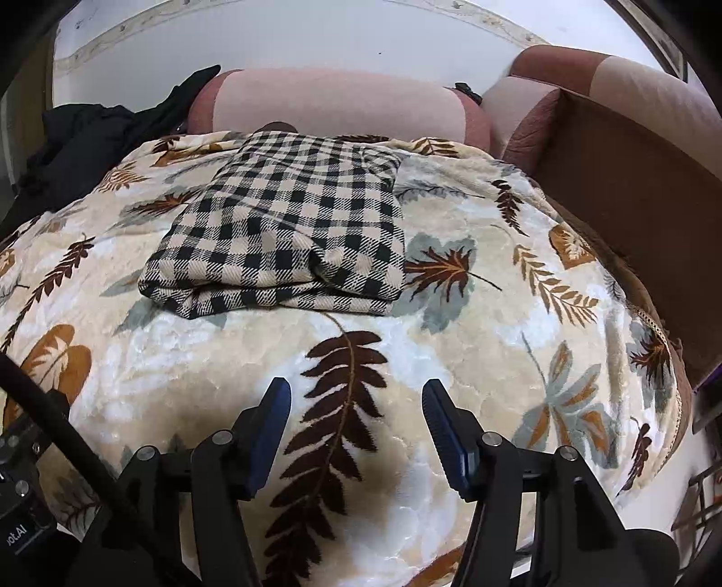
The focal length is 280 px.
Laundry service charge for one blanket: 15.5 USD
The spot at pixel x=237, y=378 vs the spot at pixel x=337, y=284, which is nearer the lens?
the spot at pixel x=237, y=378
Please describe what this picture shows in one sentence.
The picture shows a folded checked cloth lying on a leaf-patterned cover spread over a sofa, with dark gripper fingers in the foreground.
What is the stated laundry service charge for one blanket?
The stated laundry service charge for one blanket is 15.5 USD.
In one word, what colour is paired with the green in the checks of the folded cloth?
Black-and-beige
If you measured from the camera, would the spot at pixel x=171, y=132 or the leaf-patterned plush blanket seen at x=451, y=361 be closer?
the leaf-patterned plush blanket seen at x=451, y=361
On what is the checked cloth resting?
The checked cloth is resting on a cover printed with leaves.
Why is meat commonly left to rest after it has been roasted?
Meat is rested after roasting so that it retains more of its juices when it is carved.
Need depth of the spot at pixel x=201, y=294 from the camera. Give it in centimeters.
19.4 cm
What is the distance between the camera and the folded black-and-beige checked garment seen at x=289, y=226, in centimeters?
19.4 cm
